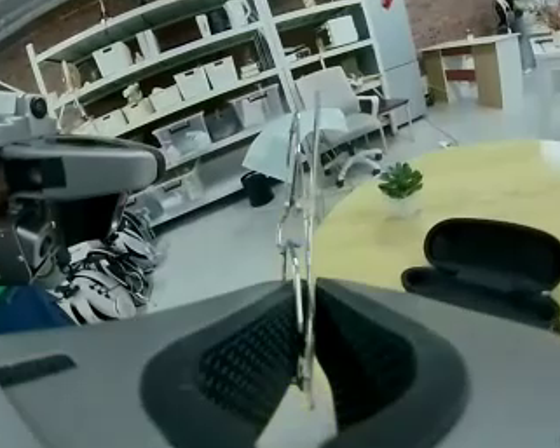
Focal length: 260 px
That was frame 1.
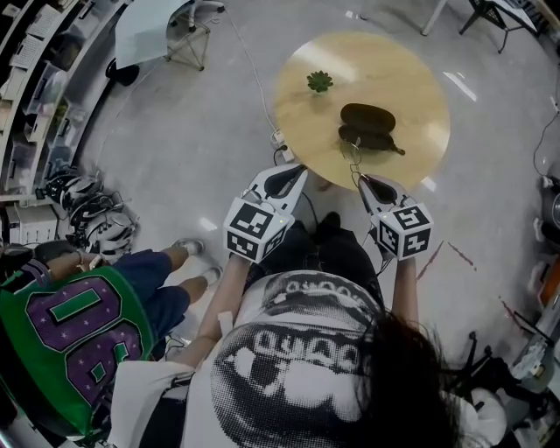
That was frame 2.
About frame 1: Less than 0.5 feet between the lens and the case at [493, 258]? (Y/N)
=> N
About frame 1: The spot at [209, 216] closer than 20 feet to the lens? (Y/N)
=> Y
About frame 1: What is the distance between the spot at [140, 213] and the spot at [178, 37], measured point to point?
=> 5.8 feet
